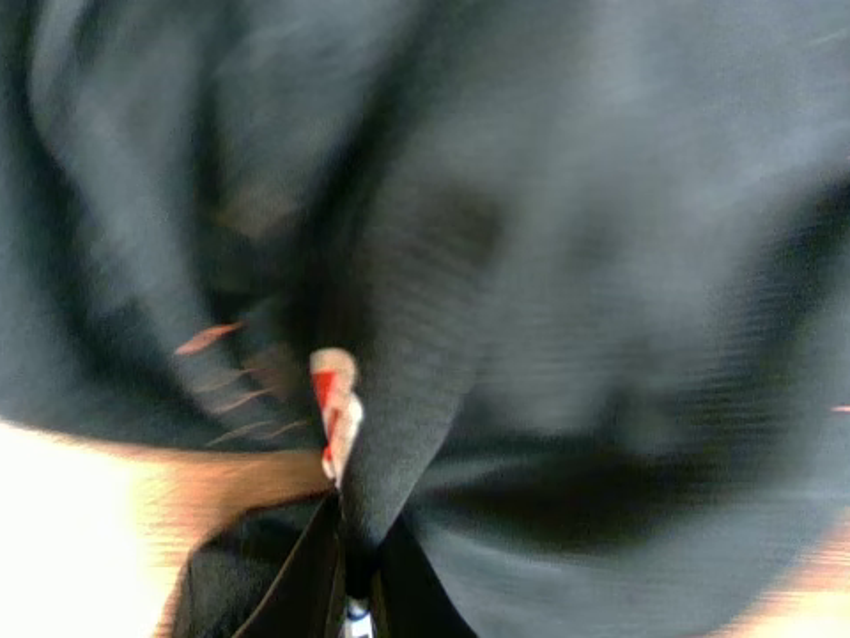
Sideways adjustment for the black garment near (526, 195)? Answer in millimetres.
Right 34 mm
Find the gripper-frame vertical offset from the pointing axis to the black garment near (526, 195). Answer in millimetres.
Up 43 mm
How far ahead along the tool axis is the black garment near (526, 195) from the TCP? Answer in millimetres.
47 mm
